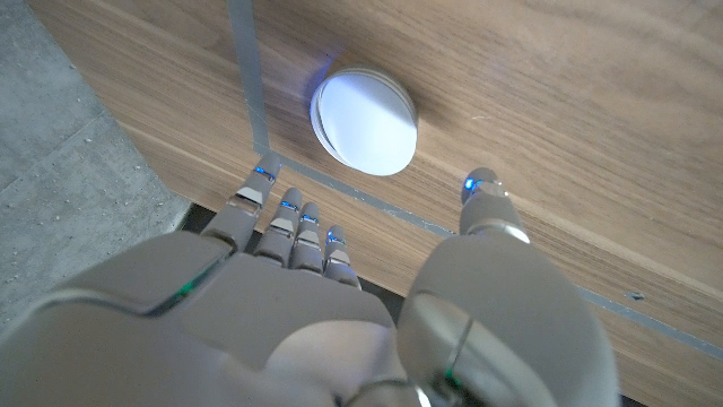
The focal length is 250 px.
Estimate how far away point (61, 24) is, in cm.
23.1
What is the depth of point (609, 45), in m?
0.119
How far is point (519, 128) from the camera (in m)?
0.164
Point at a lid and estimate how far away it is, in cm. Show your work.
Location: (364, 120)
Edge pixels: (313, 93), (415, 144)
Apparent size = √((415 − 313)² + (144 − 93)²) = 114 px
Real size ≈ 8.3 cm
Depth = focal length × real size ÷ apparent size = 250 × 8.3 ÷ 114 = 18.2 cm
